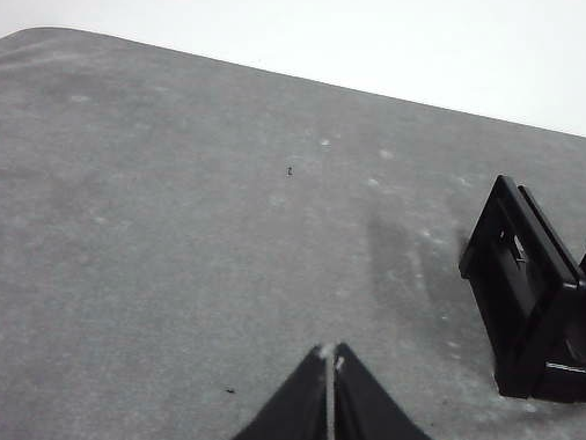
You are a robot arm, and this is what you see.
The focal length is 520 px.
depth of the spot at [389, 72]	69.1 cm
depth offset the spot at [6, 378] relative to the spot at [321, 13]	-41.7 cm
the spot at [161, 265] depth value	32.9 cm
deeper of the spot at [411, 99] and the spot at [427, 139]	the spot at [411, 99]
